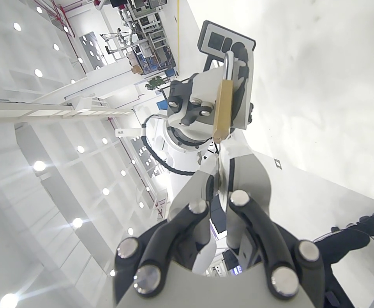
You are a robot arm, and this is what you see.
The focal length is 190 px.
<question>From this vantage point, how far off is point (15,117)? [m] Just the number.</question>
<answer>3.283</answer>
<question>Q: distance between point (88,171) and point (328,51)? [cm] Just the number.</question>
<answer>521.0</answer>
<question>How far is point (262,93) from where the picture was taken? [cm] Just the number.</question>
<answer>35.3</answer>
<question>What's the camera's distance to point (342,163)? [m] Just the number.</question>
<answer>0.228</answer>
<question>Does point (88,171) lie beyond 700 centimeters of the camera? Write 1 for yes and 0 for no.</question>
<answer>0</answer>
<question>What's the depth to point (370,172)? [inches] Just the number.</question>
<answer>7.3</answer>
